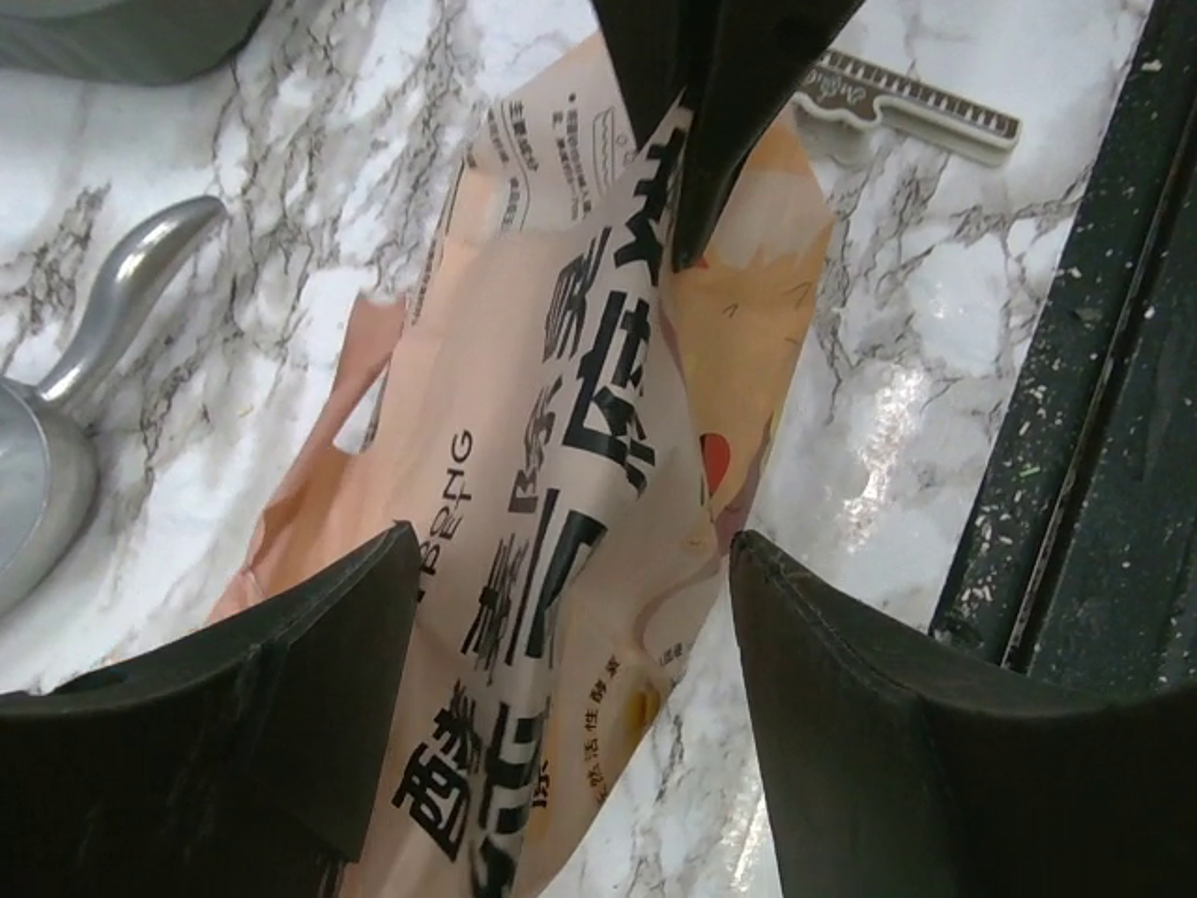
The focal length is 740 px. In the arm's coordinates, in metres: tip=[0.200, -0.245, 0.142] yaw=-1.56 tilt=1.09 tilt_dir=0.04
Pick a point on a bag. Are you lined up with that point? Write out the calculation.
Bag: at (580, 406)
Spot straight below the gripper: (572, 550)
Error right in the picture ~ 0.005 m
Error up in the picture ~ 0.017 m
Picture right, in the arm's axes = (cos(yaw), sin(yaw)) = (cos(-1.56), sin(-1.56)) = (0.011, -1.000)
Picture up, in the arm's axes = (-sin(yaw), cos(yaw)) = (1.000, 0.011)
Move = error right * picture right + error up * picture up = 0.005 * (0.011, -1.000) + 0.017 * (1.000, 0.011) = (0.017, -0.005) m
Target = tip + move = (0.200, -0.245) + (0.017, -0.005) = (0.217, -0.250) m
Distance to move = sqrt(0.017**2 + (-0.005)**2) = 0.018 m
Lined up (within 0.02 m)? 0.018 < 0.02, so yes
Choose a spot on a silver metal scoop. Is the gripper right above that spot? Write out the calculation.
Silver metal scoop: at (47, 457)
Spot straight below the gripper: (572, 550)
Error right in the picture ~ -0.191 m
Error up in the picture ~ 0.041 m
Picture right, in the arm's axes = (cos(yaw), sin(yaw)) = (cos(-1.56), sin(-1.56)) = (0.011, -1.000)
Picture up, in the arm's axes = (-sin(yaw), cos(yaw)) = (1.000, 0.011)
Move = error right * picture right + error up * picture up = -0.191 * (0.011, -1.000) + 0.041 * (1.000, 0.011) = (0.039, 0.191) m
Target = tip + move = (0.200, -0.245) + (0.039, 0.191) = (0.239, -0.054) m
Distance to move = sqrt(0.039**2 + 0.191**2) = 0.195 m
Lined up (within 0.02 m)? 0.195 >= 0.02, so no
